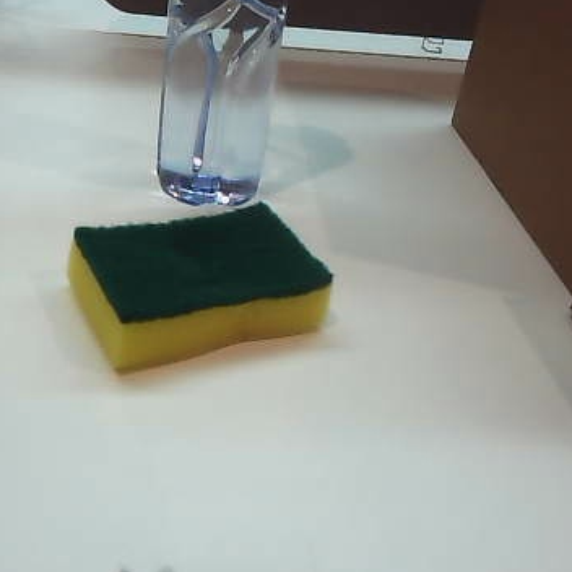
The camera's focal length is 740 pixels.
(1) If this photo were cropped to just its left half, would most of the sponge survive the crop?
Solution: Yes.
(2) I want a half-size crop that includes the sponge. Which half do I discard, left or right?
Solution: Right.
